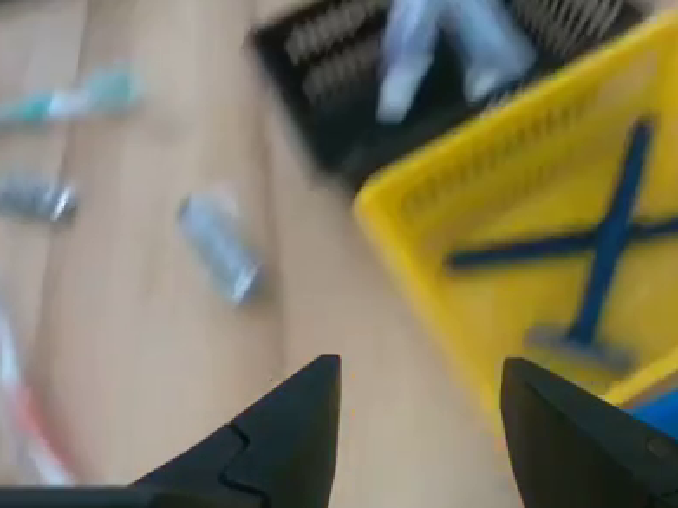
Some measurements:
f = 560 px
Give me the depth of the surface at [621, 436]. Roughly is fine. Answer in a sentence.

The surface at [621, 436] lies at roughly 69 millimeters from the camera.

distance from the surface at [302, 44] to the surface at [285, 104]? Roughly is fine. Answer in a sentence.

The direct distance between the surface at [302, 44] and the surface at [285, 104] works out to 54 millimeters.

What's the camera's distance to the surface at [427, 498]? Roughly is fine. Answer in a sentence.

Looking through the camera, the surface at [427, 498] is about 206 millimeters away.

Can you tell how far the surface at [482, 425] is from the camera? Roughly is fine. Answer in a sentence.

From where the picture was taken, the surface at [482, 425] is about 214 millimeters away.

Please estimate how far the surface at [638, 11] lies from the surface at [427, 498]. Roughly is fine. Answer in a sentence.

The straight-line distance between the surface at [638, 11] and the surface at [427, 498] is 214 millimeters.

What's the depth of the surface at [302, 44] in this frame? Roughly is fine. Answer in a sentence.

In this image, the depth of the surface at [302, 44] is roughly 298 millimeters.

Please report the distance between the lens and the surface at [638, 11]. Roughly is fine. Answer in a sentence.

The distance from the camera to the surface at [638, 11] is 227 millimeters.

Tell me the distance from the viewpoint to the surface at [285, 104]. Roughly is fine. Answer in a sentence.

The estimated depth of the surface at [285, 104] from the camera is 262 millimeters.

